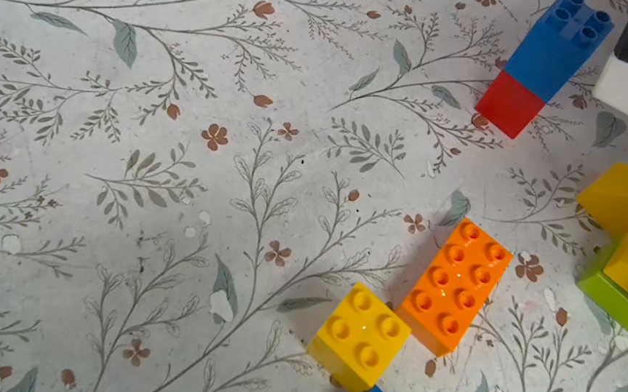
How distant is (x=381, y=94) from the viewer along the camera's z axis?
12.62 inches

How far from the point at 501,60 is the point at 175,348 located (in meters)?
0.28

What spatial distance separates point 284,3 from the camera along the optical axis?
342 millimetres

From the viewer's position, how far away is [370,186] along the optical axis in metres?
0.29

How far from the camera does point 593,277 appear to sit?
27.2 centimetres

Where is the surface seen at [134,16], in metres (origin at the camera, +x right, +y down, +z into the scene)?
(-0.122, -0.114, 0.321)

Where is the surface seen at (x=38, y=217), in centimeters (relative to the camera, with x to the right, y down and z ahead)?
(-15.0, 1.0, 25.9)

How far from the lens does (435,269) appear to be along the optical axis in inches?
9.95

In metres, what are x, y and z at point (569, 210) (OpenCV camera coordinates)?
(0.152, 0.008, 0.303)

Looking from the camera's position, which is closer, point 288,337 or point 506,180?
point 288,337

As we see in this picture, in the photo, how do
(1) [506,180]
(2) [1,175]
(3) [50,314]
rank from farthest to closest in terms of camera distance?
(1) [506,180] → (2) [1,175] → (3) [50,314]

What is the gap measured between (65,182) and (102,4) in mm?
127

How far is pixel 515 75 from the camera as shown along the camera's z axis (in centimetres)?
29.0

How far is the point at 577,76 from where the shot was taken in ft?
1.14

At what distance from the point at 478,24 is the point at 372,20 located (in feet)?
0.26

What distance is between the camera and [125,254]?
25.7 cm

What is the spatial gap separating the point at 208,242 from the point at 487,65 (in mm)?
221

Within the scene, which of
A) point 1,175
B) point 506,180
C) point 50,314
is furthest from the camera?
point 506,180

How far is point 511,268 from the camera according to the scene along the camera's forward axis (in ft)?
0.93

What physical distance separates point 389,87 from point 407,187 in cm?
6.9

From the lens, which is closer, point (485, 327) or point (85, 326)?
point (85, 326)

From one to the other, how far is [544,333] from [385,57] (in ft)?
0.61
